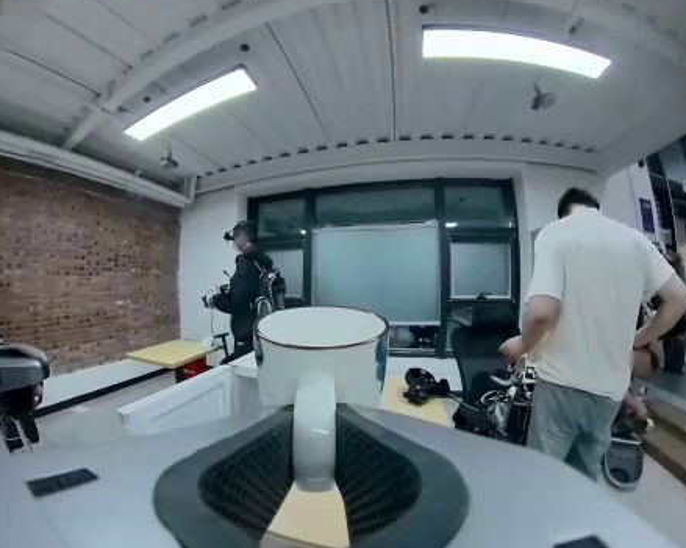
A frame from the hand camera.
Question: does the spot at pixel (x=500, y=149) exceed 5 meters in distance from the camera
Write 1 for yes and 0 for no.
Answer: 0

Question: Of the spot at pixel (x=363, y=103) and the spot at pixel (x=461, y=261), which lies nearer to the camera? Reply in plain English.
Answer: The spot at pixel (x=363, y=103).

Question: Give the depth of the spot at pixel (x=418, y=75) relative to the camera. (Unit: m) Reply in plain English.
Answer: Estimated at 1.61 meters.

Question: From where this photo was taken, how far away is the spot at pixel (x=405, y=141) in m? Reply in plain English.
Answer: It's 2.57 meters away.

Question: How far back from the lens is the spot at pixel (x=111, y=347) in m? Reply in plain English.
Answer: Close to 2.01 meters.

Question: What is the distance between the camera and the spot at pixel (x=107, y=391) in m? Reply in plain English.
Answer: 1.79 meters or so.

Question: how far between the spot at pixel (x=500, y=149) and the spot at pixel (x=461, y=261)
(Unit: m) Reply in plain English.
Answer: approx 1.42 meters

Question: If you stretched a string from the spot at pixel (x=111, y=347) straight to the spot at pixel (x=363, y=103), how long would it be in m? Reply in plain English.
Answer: ~3.86 meters

